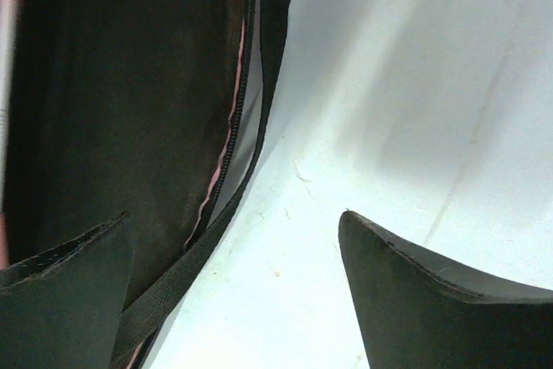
Measured against the claw, the black strap at pixel (144, 314) lies left.
From the viewpoint of this photo, the black strap at pixel (144, 314) is 8 inches away.
